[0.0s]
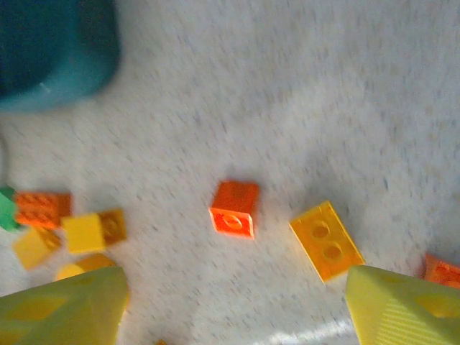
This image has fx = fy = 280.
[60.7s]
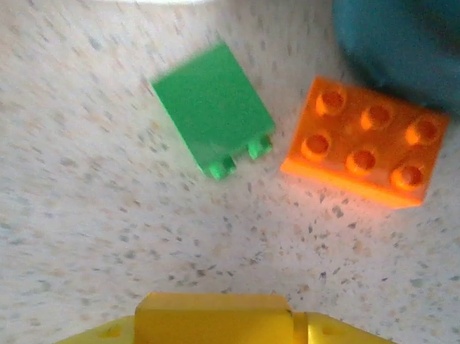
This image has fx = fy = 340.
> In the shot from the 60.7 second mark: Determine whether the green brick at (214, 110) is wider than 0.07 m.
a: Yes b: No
b
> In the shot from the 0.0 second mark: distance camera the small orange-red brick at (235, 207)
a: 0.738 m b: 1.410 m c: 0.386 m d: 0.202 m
d
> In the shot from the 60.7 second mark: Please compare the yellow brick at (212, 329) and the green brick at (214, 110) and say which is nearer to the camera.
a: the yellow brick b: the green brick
a
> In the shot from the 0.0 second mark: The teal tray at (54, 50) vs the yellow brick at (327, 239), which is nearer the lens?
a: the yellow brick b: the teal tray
a
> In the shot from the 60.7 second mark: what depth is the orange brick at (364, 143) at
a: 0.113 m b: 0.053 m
a
